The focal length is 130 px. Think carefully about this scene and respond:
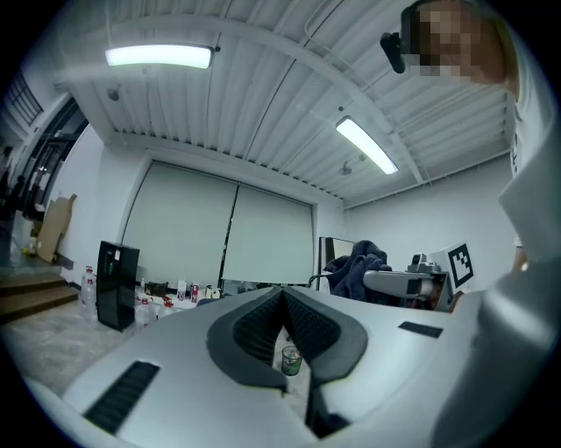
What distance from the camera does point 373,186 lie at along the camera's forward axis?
102.16 inches

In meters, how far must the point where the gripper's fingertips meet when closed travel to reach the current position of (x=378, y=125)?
1.895

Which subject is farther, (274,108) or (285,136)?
(285,136)

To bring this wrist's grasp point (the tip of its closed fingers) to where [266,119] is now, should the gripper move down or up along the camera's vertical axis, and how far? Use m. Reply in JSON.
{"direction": "up", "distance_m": 1.462}

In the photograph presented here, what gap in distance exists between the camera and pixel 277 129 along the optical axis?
163.2 centimetres

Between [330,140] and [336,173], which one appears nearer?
[330,140]

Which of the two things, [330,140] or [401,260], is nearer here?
[330,140]

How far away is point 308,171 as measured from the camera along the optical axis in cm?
251.2

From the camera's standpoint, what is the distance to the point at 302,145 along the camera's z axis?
73.94 inches

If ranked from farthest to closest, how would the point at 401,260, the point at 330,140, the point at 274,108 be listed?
the point at 401,260
the point at 330,140
the point at 274,108

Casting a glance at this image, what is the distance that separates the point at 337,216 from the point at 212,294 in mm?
3286

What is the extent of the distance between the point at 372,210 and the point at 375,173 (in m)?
1.006

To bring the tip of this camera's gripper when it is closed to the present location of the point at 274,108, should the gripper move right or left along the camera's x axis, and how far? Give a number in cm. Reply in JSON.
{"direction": "left", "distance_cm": 10.2}

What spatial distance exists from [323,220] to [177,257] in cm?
306.9

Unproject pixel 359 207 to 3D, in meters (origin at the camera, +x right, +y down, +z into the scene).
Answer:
(2.033, -0.432, 3.172)

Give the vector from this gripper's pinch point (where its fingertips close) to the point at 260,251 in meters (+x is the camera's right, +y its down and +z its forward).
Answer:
(-0.413, 0.463, 2.325)

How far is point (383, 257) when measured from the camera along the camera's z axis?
0.634 ft

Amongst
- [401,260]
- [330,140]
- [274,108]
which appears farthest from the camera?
[401,260]

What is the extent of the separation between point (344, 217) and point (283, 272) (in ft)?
7.344

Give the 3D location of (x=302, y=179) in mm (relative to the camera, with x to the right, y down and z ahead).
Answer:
(452, -984, 2814)

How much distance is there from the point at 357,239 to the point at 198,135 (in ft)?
13.192

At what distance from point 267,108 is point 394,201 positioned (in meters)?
2.996

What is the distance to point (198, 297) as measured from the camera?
169.8cm

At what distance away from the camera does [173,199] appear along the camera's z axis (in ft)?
6.334

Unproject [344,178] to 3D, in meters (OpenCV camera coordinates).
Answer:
(1.302, -0.965, 2.523)

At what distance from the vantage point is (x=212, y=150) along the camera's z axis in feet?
6.846

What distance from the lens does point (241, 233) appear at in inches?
92.79
